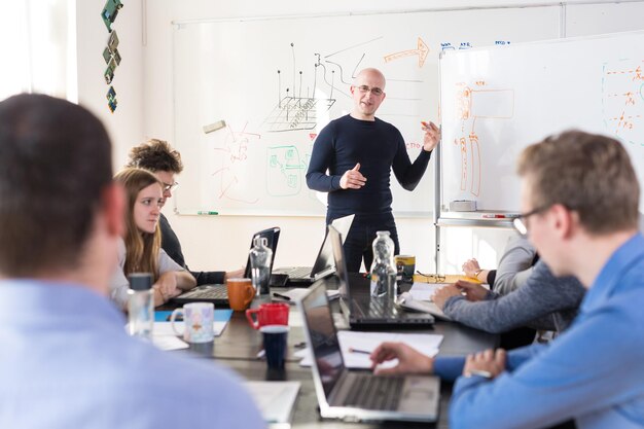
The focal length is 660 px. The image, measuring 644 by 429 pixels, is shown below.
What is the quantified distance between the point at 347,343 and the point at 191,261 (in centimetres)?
296

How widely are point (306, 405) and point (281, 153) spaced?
3.12 meters

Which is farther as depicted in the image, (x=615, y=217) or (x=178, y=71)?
(x=178, y=71)

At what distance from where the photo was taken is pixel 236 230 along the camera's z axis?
14.3 feet

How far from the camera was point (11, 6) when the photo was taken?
3357mm

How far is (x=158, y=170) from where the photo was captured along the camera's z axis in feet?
9.32

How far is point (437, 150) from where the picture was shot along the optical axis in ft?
12.7

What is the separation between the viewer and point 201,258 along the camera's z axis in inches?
174

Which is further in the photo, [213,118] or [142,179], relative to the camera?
[213,118]

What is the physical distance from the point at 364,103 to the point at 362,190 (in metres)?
0.48

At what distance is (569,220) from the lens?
1079 mm

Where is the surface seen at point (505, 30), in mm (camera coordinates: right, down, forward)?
(1094, -1097, 3936)

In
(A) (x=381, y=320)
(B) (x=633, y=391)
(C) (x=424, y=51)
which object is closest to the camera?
(B) (x=633, y=391)

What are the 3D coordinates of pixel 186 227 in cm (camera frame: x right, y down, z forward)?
(-91, 9, 443)

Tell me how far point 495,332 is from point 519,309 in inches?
3.9

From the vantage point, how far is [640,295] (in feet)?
3.23

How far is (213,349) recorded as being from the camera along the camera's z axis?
1.62 meters

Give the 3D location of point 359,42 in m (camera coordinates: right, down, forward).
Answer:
(0.23, -1.07, 4.12)

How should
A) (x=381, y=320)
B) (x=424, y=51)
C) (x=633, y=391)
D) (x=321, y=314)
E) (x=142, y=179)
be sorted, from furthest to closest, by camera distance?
(x=424, y=51) → (x=142, y=179) → (x=381, y=320) → (x=321, y=314) → (x=633, y=391)

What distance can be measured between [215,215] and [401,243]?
4.08ft

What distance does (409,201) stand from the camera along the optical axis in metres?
4.14

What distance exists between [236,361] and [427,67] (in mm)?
2945

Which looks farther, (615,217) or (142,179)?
(142,179)
